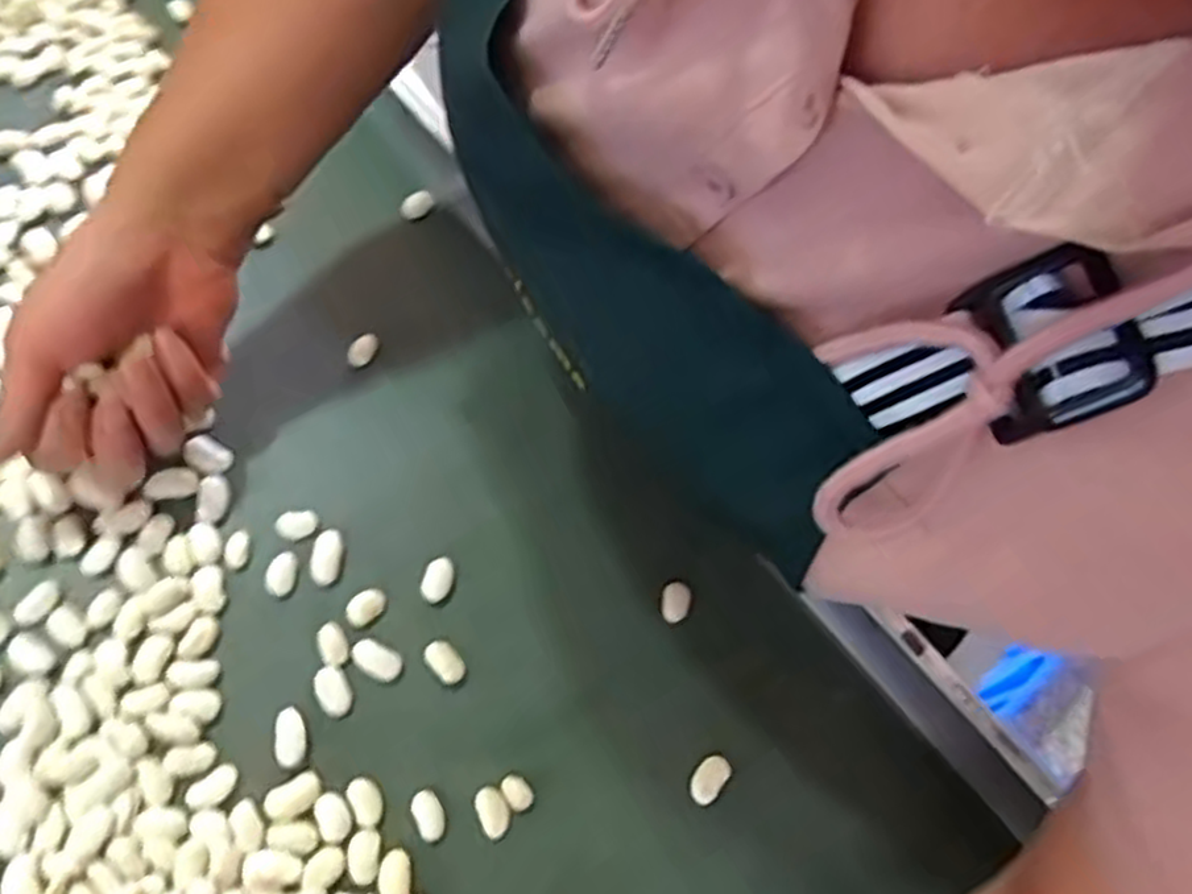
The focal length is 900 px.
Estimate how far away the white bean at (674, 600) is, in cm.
46.5
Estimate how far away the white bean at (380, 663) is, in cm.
42.0
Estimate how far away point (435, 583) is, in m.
0.44
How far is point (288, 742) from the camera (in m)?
0.40
